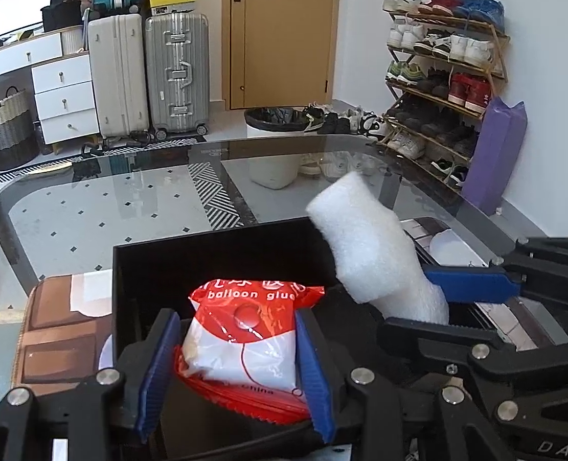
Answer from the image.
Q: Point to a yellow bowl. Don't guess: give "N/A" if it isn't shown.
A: N/A
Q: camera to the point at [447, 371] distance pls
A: 95 mm.
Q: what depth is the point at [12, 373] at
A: 134 mm.
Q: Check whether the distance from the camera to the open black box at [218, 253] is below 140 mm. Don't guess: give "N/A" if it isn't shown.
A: No.
